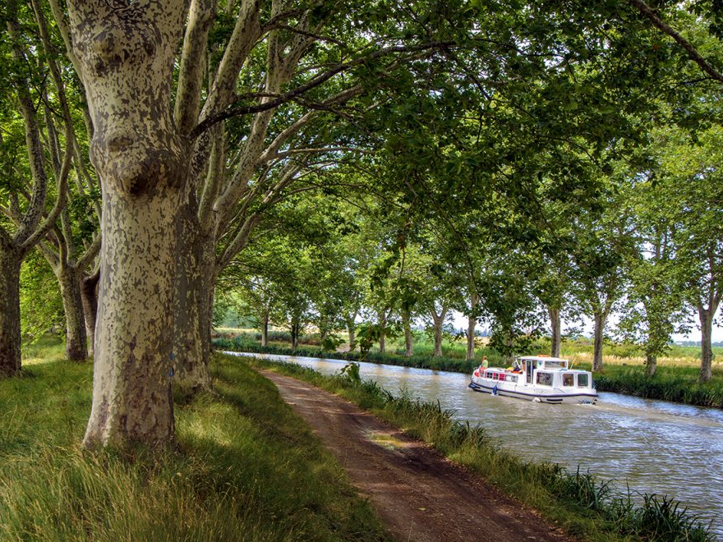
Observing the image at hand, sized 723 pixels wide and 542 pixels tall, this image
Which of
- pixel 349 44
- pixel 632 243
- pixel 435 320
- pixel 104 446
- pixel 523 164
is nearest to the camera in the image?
pixel 104 446

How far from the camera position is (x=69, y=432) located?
18.9 feet

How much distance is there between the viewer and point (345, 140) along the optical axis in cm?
1369

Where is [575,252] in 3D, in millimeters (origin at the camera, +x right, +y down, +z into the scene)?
(3061, -264, 7150)

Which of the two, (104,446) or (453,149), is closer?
(104,446)

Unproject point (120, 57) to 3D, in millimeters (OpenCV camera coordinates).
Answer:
(-2177, -1924, 4544)

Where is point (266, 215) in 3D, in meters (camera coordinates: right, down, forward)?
(-3.33, -1.94, 17.59)

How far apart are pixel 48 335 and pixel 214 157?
33.9 metres

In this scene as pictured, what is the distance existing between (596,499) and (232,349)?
50.8m

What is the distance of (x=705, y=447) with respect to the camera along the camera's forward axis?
15.9 metres

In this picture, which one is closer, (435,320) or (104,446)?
(104,446)

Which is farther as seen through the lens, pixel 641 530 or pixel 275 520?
pixel 641 530

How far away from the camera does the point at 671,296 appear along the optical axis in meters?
20.8

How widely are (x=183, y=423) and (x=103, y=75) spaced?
4.39m

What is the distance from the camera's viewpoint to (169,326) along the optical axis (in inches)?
196

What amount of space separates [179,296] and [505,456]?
809 cm

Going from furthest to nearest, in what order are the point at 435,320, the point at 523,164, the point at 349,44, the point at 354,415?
the point at 435,320 → the point at 354,415 → the point at 349,44 → the point at 523,164

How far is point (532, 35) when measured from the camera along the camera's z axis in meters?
6.94

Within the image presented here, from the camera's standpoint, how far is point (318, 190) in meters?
20.3

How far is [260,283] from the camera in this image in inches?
1162

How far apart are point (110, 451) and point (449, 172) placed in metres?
4.04

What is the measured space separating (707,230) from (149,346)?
56.8 ft

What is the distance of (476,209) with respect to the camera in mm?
8558
